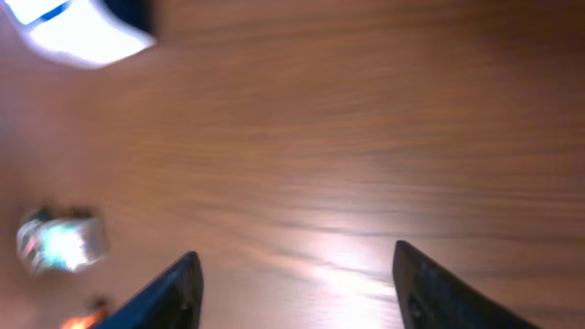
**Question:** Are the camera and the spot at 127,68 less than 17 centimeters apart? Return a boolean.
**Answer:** False

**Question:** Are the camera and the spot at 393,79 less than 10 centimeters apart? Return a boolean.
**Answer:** False

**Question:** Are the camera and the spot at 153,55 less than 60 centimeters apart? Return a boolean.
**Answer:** True

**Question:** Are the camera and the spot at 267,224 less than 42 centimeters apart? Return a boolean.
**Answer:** True

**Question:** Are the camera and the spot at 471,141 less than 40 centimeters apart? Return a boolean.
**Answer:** True

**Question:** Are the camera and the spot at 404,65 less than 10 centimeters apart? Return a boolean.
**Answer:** False

